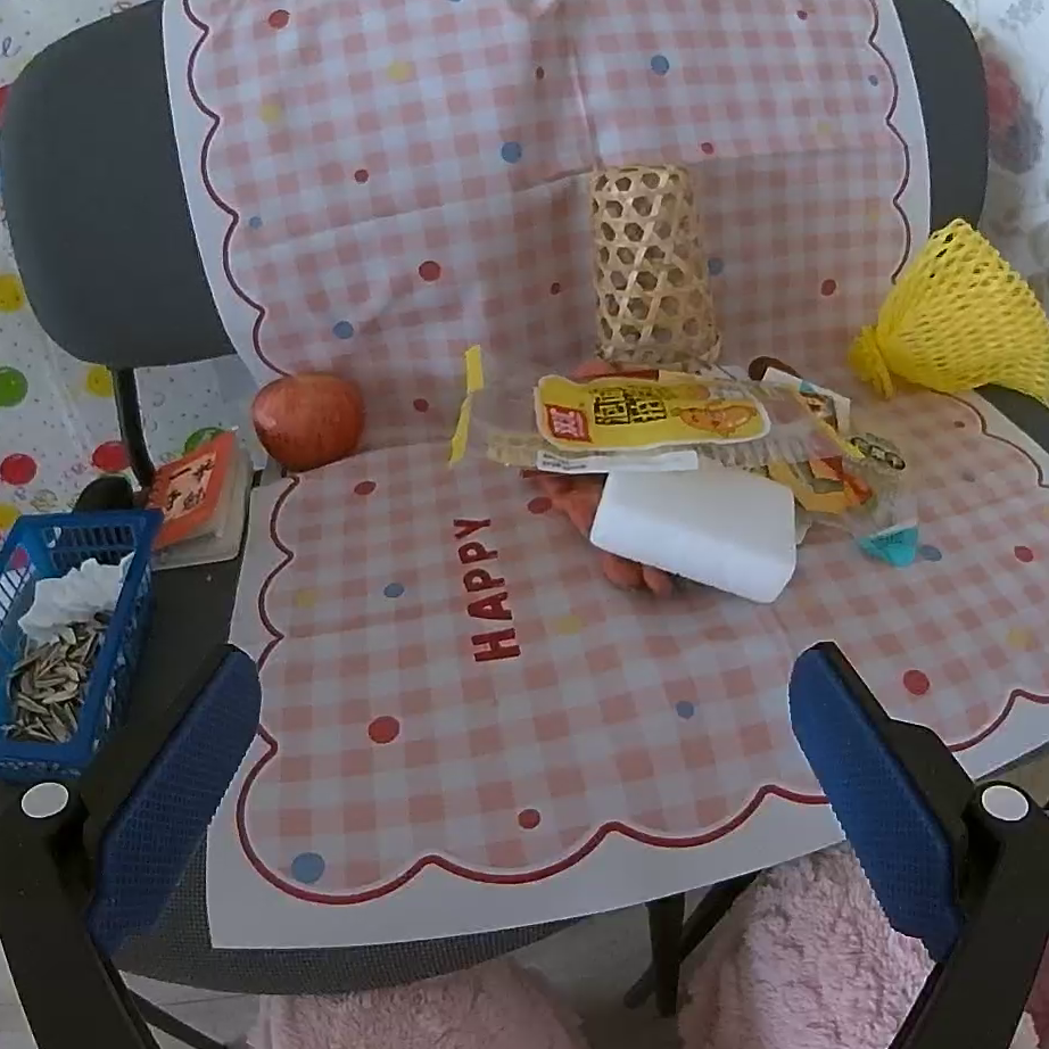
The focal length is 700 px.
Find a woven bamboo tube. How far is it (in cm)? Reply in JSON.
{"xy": [657, 315], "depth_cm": 43.8}
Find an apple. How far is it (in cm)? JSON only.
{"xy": [308, 419], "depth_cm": 47.3}
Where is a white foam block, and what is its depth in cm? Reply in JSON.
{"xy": [719, 527], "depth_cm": 32.8}
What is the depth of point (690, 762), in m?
0.281
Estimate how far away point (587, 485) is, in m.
0.402
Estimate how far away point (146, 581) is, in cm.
35.9
